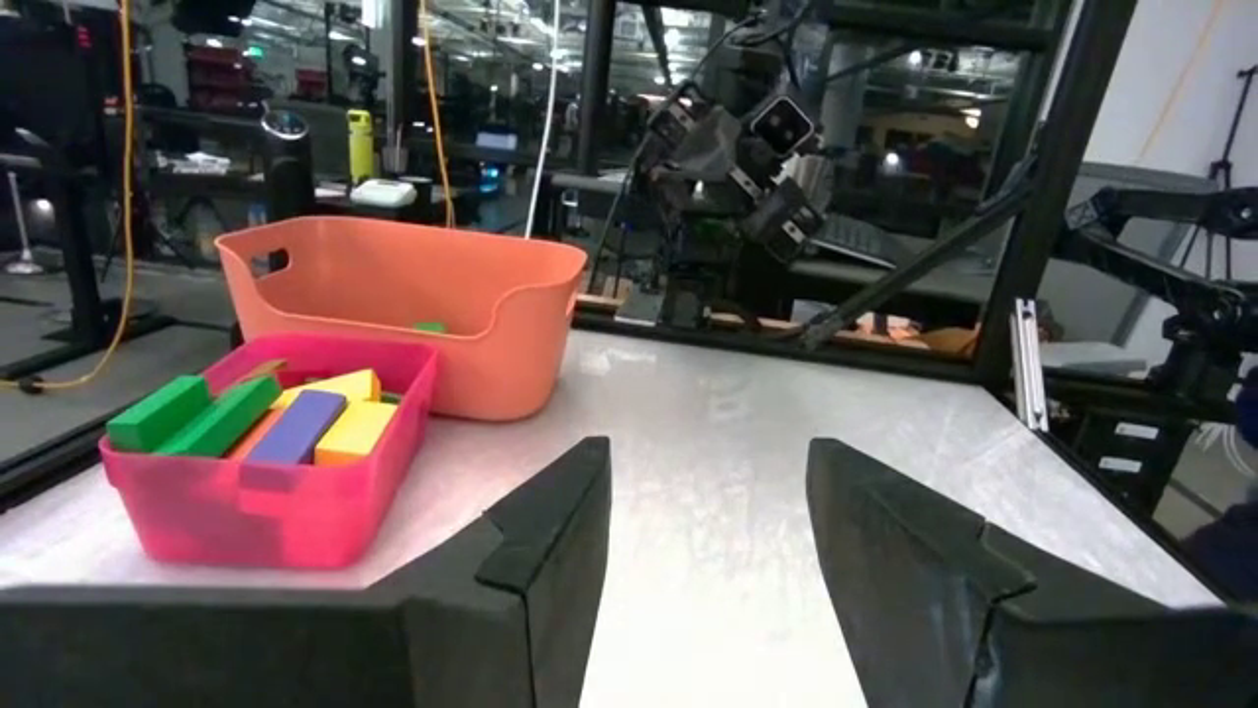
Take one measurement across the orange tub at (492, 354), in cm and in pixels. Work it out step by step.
Real size ≈ 25.3 cm
Opposite edges: (228, 293), (565, 338)
Size in pixels = sqrt((565 - 228)^2 + (338 - 293)^2) = 340 px
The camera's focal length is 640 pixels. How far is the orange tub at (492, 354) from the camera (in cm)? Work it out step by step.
Depth = focal length * real size / size in pixels = 640 * 25.3 / 340 = 47.6 cm
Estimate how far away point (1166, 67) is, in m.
2.257
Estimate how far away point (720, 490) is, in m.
0.459
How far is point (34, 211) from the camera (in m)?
3.192
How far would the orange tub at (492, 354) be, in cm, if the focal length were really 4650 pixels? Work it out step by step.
Depth = focal length * real size / size in pixels = 4650 * 25.3 / 340 = 346.0 cm
